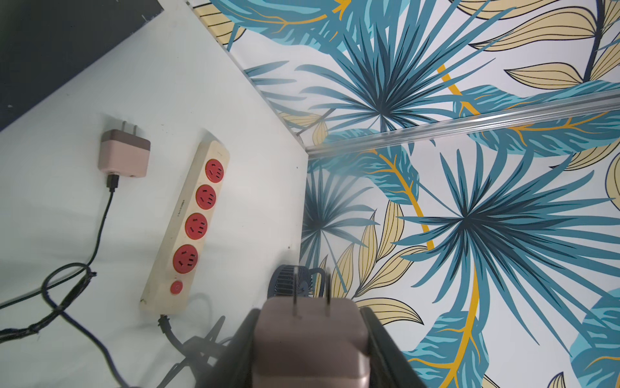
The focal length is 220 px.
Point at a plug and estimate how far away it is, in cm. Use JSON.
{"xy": [126, 150], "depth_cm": 25.2}
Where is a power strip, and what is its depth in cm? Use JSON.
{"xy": [171, 278], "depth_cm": 28.7}
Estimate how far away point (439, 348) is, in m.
0.50
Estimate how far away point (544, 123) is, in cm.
56.6
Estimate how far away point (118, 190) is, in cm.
26.4
